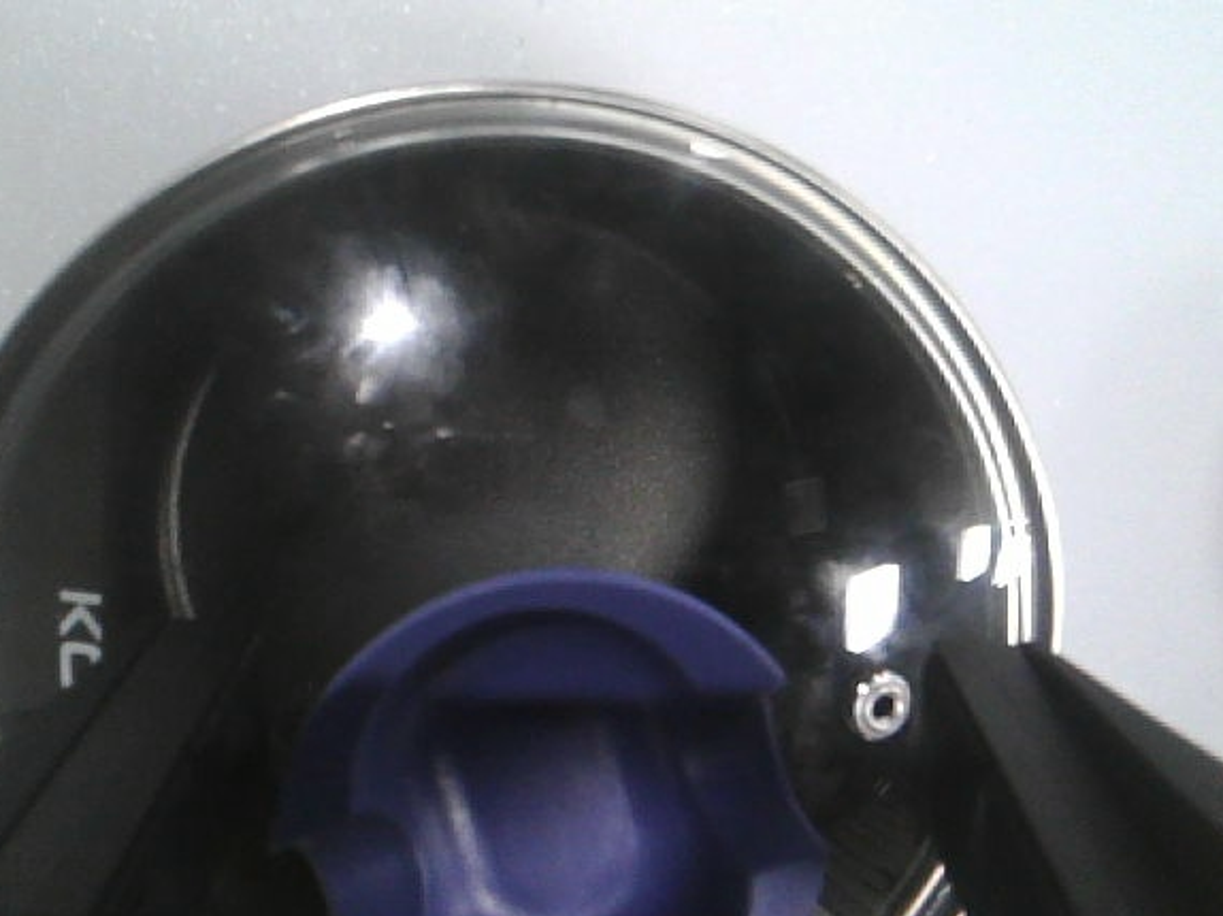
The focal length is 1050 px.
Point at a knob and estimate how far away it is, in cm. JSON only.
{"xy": [557, 821], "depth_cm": 10.9}
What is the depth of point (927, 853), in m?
0.171
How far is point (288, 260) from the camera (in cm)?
17.3
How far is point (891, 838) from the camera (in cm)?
17.4
